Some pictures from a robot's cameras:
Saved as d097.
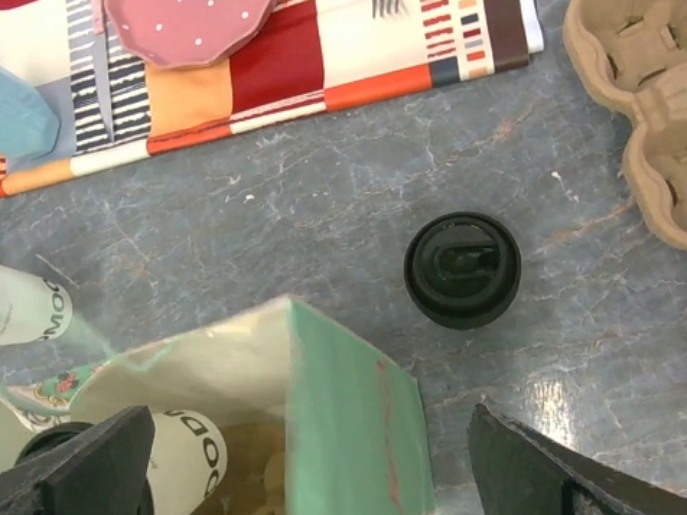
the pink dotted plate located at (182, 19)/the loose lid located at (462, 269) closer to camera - The loose lid
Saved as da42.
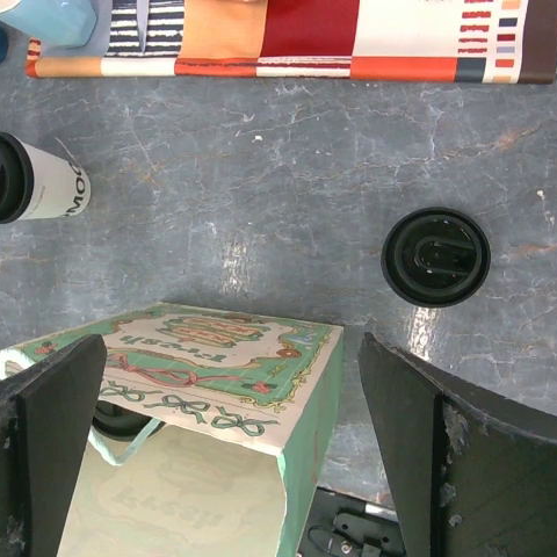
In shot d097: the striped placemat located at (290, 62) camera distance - 52.0 cm
